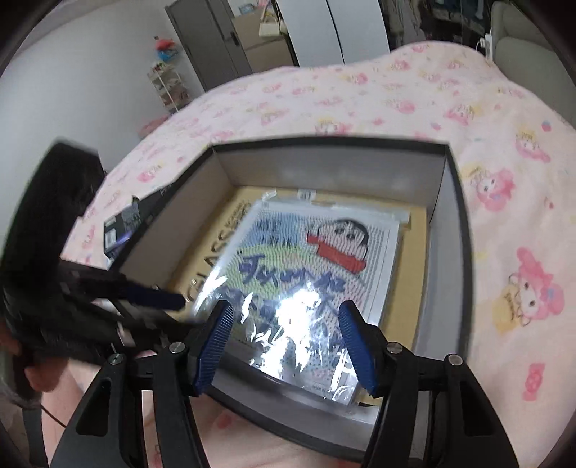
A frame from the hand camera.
The z-distance from the camera to point (240, 302) is nineteen centimetres.
Point (159, 170) and point (307, 300) sit about fifty-eight centimetres from each other.
From where the picture was taken, point (307, 300) is about eighteen centimetres away.
Of point (214, 135) and point (287, 60), the more remote from the camera is point (287, 60).
From the viewpoint of this photo, point (159, 170) is fifty-three centimetres away.
Seen from the camera, point (163, 165) lies at a depth of fifty-five centimetres.
Measured in 3D, the distance from point (214, 135) to point (163, 165) is seventeen centimetres.
In camera coordinates, point (403, 167) has a depth of nineteen centimetres.
